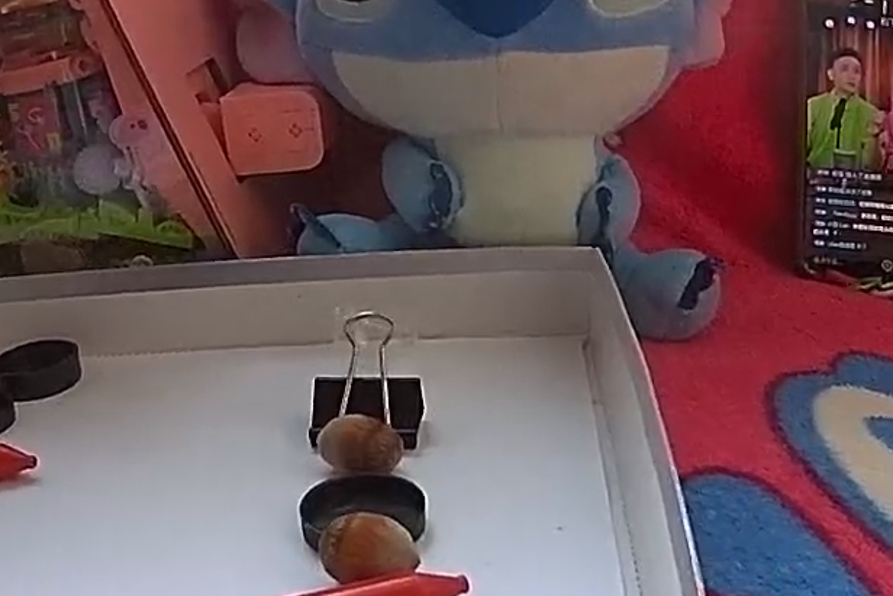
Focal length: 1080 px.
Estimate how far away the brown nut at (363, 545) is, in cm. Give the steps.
Physical size: about 2.2 cm
Opposite edges: (319, 553), (411, 537)
Size in pixels = sqrt((411 - 319)^2 + (553 - 537)^2) = 93 px
Depth = focal length * physical size / size in pixels = 1080 * 2.2 / 93 = 25.5 cm
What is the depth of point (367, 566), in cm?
25.8
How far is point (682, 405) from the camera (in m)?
0.339
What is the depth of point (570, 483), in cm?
30.3
